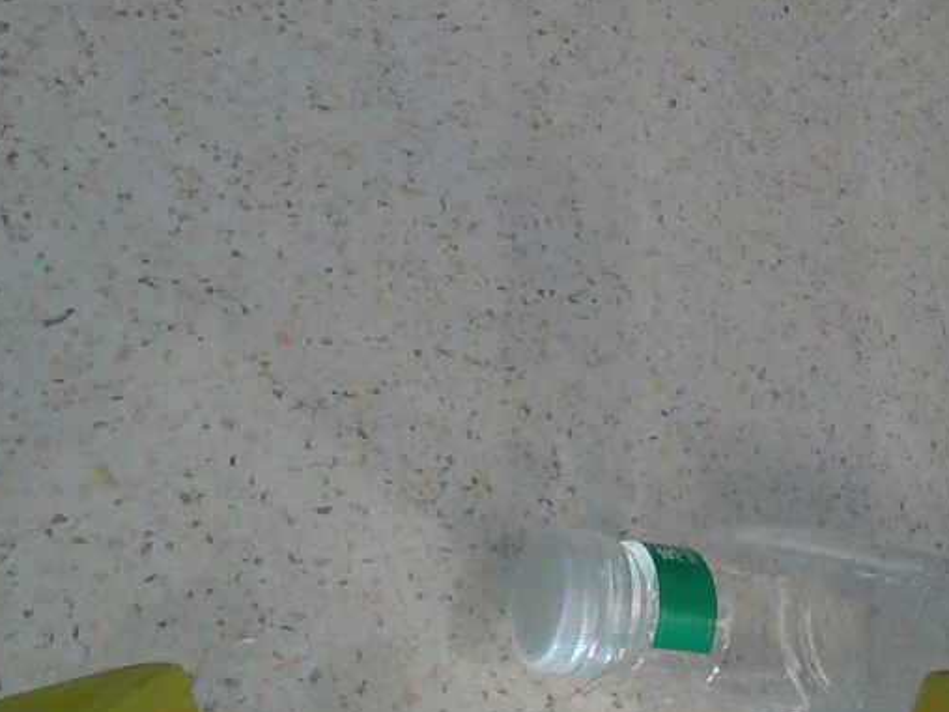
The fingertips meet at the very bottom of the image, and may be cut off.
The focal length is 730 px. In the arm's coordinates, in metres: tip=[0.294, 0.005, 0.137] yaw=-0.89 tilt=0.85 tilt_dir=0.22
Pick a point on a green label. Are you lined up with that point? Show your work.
Green label: at (684, 578)
Where the gripper would land, going straight down: (349, 668)
Error right in the picture ≈ 0.080 m
Error up in the picture ≈ 0.024 m
Picture right, in the arm's axes = (cos(yaw), sin(yaw)) = (cos(-0.89), sin(-0.89)) = (0.629, -0.777)
Picture up, in the arm's axes = (-sin(yaw), cos(yaw)) = (0.777, 0.629)
Move = error right × picture right + error up × picture up = 0.080 × (0.629, -0.777) + 0.024 × (0.777, 0.629) = (0.069, -0.047) m
New position = tip + move = (0.294, 0.005) + (0.069, -0.047) = (0.363, -0.042) m
Distance to move = √(0.069² + (-0.047)²) = 0.083 m
Lined up (within 0.02 m)? 0.083 ≥ 0.02, so no
